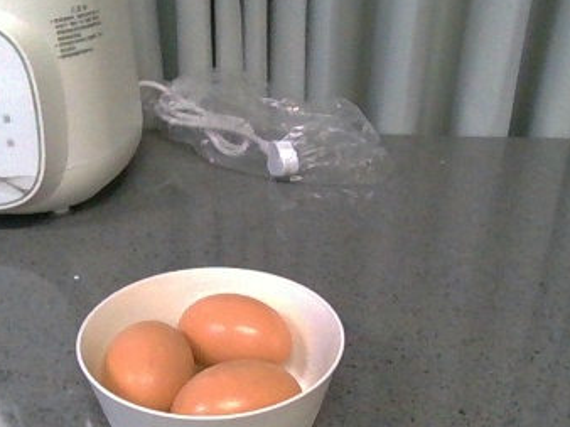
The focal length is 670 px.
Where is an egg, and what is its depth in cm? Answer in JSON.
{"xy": [236, 385], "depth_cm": 27.3}
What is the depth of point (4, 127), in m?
0.45
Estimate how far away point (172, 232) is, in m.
0.50
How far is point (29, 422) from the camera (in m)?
0.32
